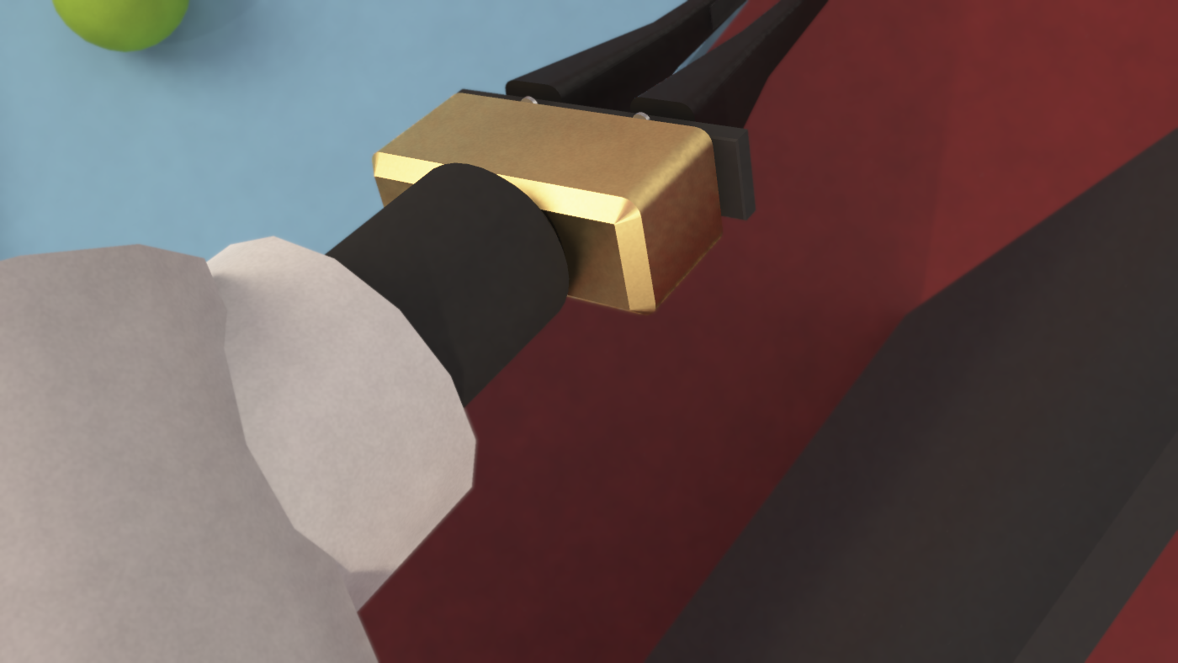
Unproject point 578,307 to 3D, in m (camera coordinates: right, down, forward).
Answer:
(-0.014, -0.031, 1.578)

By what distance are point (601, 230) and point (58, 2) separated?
511mm

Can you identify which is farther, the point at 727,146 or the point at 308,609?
the point at 727,146

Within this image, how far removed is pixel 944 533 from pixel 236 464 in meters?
0.518

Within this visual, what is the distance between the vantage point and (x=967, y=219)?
5.227 feet

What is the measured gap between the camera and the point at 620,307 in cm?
27.6

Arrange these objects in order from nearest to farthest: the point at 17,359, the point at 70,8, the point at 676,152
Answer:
the point at 17,359 → the point at 676,152 → the point at 70,8

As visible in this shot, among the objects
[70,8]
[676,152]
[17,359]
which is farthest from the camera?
[70,8]

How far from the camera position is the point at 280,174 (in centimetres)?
69.7

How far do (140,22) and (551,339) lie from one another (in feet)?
3.113

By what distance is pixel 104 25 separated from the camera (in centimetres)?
65.7

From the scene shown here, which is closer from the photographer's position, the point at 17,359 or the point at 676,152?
the point at 17,359

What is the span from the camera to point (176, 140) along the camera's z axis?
70.1cm

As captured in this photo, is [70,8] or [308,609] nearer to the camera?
[308,609]

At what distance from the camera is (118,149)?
27.56 inches

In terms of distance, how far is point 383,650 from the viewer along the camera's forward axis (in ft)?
4.961

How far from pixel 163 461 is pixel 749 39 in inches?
8.23

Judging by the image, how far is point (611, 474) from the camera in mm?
1544

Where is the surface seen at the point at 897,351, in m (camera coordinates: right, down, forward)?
(0.348, 0.022, 1.380)

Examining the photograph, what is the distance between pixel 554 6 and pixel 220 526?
1.872 feet

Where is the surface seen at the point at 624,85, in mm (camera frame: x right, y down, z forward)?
(10, -68, 338)

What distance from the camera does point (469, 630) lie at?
1.515 meters
